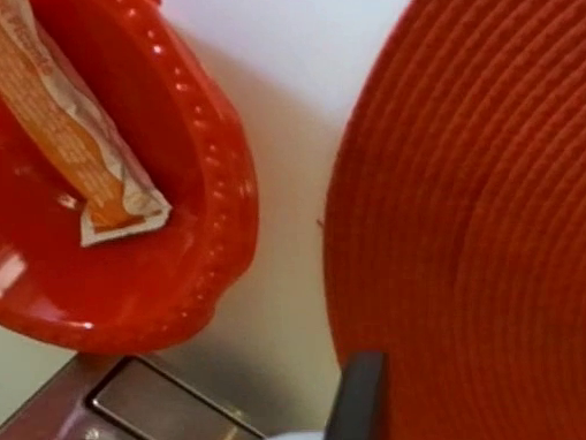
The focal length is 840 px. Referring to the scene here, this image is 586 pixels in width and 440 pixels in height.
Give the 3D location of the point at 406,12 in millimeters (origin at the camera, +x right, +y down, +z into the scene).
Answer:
(32, -58, 238)

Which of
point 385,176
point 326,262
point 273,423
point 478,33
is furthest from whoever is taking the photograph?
point 273,423

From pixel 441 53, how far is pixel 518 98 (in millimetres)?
25

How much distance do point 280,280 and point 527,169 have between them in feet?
0.351

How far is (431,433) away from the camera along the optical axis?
1.038 ft

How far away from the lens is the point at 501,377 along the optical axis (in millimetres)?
289

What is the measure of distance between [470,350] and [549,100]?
0.323 ft

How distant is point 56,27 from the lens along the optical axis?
300mm

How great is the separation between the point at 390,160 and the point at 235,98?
0.055 meters

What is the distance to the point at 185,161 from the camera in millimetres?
303

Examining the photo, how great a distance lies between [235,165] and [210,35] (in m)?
0.059

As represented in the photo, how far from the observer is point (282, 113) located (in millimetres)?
278

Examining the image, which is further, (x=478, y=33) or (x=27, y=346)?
(x=27, y=346)

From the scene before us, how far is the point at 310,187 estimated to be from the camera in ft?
0.945

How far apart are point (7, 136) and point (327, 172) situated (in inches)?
4.61

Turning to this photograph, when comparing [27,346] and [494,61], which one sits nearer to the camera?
[494,61]

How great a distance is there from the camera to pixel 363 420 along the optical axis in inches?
5.04

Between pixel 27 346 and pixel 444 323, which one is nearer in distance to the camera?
pixel 444 323

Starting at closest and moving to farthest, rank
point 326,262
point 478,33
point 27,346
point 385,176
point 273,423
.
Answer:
1. point 478,33
2. point 385,176
3. point 326,262
4. point 273,423
5. point 27,346

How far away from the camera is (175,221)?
1.023 feet

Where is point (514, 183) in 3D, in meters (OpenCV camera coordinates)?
(0.067, -0.011, 0.251)

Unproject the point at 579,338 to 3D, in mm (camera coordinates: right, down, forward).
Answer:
(95, 39, 268)

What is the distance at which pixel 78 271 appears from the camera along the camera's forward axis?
12.43 inches
